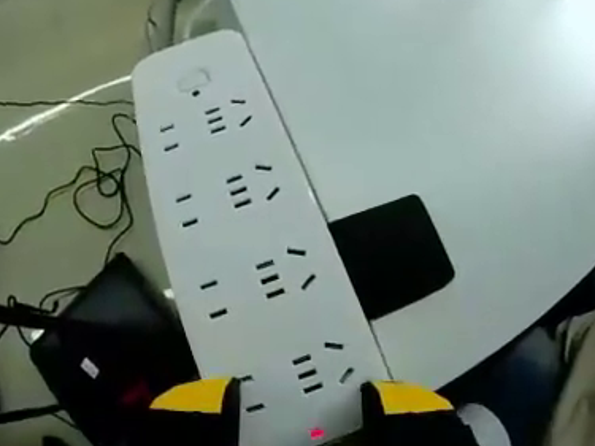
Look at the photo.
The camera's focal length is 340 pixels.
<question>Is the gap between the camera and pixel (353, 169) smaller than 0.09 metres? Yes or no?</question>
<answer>No</answer>
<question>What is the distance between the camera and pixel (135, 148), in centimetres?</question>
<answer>96.8 centimetres</answer>
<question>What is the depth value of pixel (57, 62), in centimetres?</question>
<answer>109.1 centimetres</answer>
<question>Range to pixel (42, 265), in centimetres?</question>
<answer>82.1 centimetres</answer>
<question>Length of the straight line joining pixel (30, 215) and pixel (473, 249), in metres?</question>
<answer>1.220 metres</answer>
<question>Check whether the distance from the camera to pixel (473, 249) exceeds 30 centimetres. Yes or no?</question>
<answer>No</answer>
